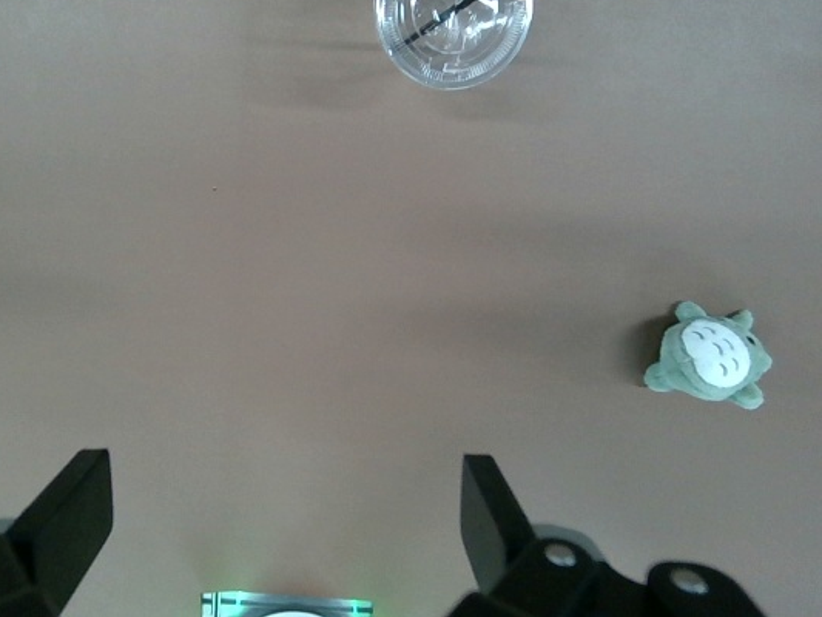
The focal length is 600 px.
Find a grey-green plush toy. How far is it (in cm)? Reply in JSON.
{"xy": [714, 360], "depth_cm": 52.6}
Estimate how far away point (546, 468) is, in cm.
63.5
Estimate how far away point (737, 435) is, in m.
0.626
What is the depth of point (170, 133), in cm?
53.0
